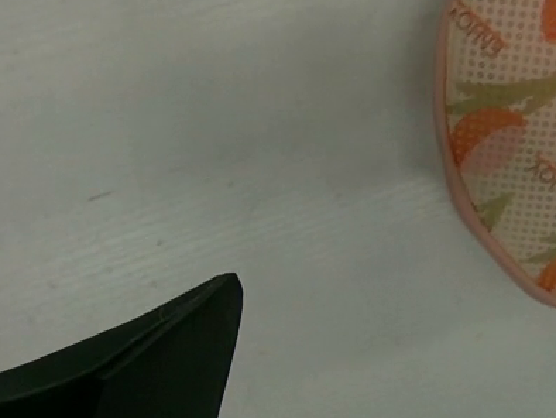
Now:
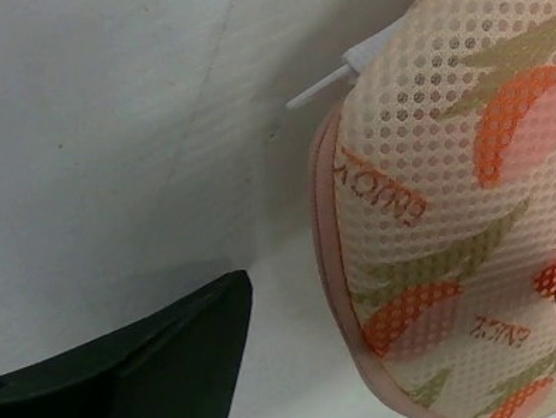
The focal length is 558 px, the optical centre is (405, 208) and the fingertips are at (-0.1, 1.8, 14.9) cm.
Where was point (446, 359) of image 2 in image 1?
[508, 185]
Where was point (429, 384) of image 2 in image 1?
[492, 204]
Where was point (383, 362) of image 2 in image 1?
[460, 171]
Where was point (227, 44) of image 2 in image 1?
out of view
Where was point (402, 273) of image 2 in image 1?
[480, 93]
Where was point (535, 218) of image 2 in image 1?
out of view
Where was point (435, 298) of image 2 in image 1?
[502, 124]
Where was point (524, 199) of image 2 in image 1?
out of view
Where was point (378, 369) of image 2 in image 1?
[457, 176]
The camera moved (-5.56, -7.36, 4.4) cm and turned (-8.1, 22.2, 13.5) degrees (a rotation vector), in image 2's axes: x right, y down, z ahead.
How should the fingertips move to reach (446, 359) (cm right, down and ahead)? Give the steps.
Same point in image 1: (508, 185)
Lens distortion: small
With the camera's turn undone = (508, 185) rotated by (8.1, -22.2, -13.5) degrees = (272, 106)
Shift in y = 106 - 359 = -253 px
Pixels from centre = 106 - 208 = -102 px
Depth = (focal length × move down - pixels from centre × move ahead) / shift = (558 × (-7.36) - (-102) × 4.4) / (-253) = (-4106.88 - (-448.8)) / (-253) = -3658.08 / (-253) = 14.5 cm
Right of the camera = (x - centre x) × depth / focal length = (446 - 405) × 14.5 / 558 = 1.1 cm
Down from the camera = (y - centre y) × depth / focal length = (359 - 208) × 14.5 / 558 = 3.9 cm
From the fingertips = (right, down, depth) - fingertips = (1.1, 3.9, 14.5) - (-0.1, 1.8, 14.9) = (1.2, 2.1, -0.4) cm
Would closing now pinch that exact spot? maybe
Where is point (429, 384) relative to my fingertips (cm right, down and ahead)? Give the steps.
Same point in image 1: (492, 204)
Lens distortion: small
With the camera's turn undone = (492, 204) rotated by (8.1, -22.2, -13.5) degrees = (261, 129)
Shift in y = 129 - 384 = -255 px
Pixels from centre = 129 - 208 = -79 px
Depth = (focal length × move down - pixels from centre × move ahead) / shift = (558 × (-7.36) - (-79) × 4.4) / (-255) = (-4106.88 - (-347.6)) / (-255) = -3759.28 / (-255) = 14.7 cm
Right of the camera = (x - centre x) × depth / focal length = (429 - 405) × 14.7 / 558 = 0.6 cm
Down from the camera = (y - centre y) × depth / focal length = (384 - 208) × 14.7 / 558 = 4.6 cm
From the fingertips = (right, down, depth) - fingertips = (0.6, 4.6, 14.7) - (-0.1, 1.8, 14.9) = (0.7, 2.8, -0.2) cm
Would closing now pinch that exact spot? maybe
